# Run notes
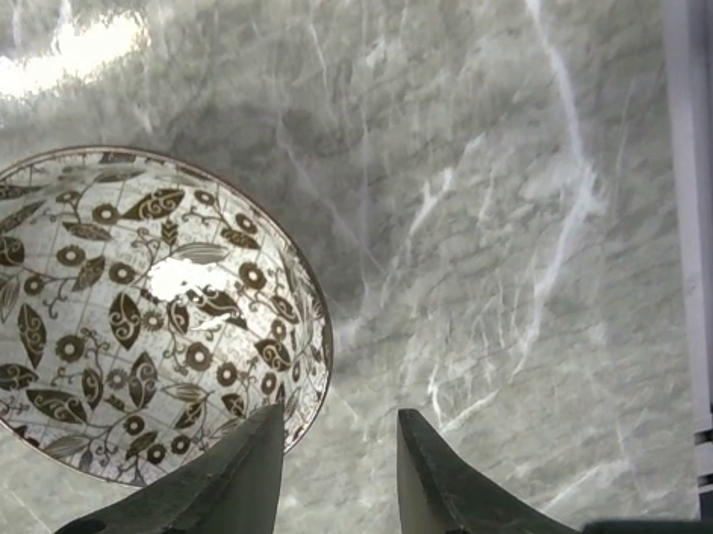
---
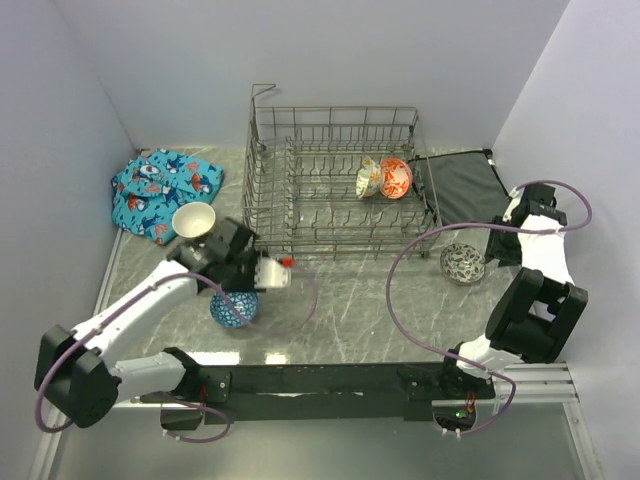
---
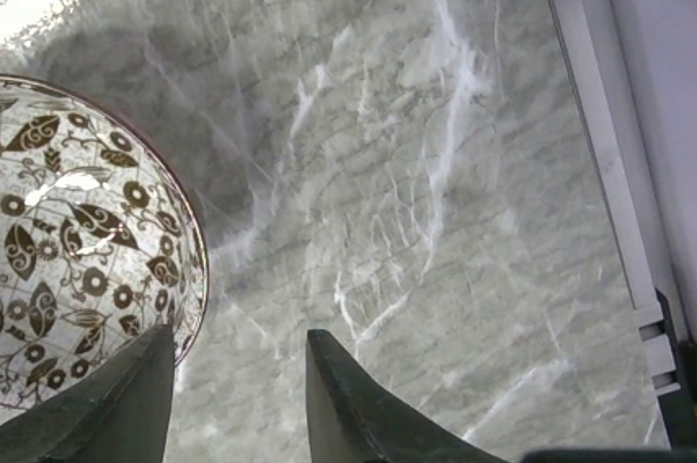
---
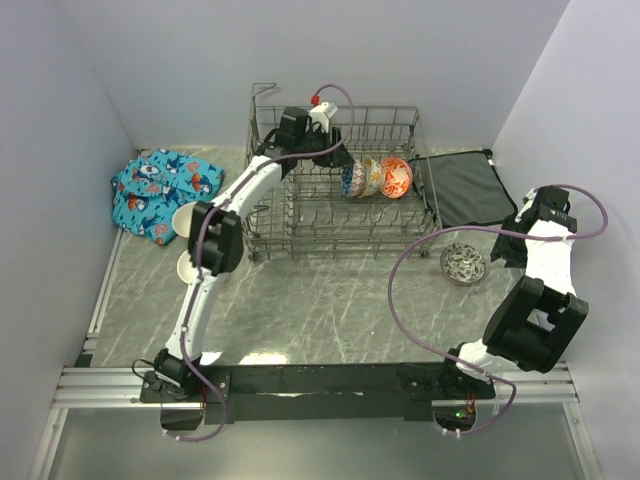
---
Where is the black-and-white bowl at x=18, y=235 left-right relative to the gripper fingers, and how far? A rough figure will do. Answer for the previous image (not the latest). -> Close to 0.09 m to the left.
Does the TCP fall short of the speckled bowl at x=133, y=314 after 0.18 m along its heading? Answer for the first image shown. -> No
